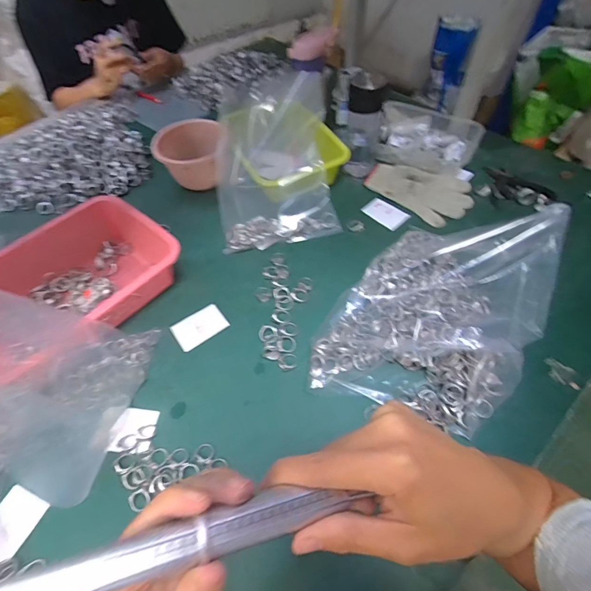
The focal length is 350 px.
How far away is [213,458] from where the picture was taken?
43.1cm

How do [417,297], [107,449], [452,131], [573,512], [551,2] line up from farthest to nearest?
[551,2] → [452,131] → [417,297] → [107,449] → [573,512]

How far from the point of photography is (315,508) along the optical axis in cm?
17.7

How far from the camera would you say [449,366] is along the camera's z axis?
1.499 feet

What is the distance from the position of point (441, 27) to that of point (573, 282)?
2.221 m

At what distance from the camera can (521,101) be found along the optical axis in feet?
5.524

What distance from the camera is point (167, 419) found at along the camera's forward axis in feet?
1.522

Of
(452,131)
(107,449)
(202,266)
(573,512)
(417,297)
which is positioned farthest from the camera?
(452,131)

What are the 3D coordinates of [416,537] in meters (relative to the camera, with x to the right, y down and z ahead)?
(0.058, 0.115, 0.167)

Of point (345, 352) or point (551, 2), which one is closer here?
point (345, 352)

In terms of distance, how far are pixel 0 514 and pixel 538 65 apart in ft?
7.848

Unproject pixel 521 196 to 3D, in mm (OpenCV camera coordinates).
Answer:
(439, -192, 685)

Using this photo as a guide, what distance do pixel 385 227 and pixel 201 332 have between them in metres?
0.386

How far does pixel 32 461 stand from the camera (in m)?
0.434

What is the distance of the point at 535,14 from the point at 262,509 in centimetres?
235.5

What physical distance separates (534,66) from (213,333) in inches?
81.17

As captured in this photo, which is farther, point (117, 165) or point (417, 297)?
point (117, 165)

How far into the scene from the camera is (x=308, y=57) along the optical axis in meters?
0.756

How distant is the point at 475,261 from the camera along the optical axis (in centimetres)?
52.4

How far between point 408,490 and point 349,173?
703mm

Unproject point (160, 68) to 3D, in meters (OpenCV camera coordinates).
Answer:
(-0.384, -0.646, 1.006)

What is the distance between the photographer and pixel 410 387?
48.3 cm

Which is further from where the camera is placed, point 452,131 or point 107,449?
point 452,131
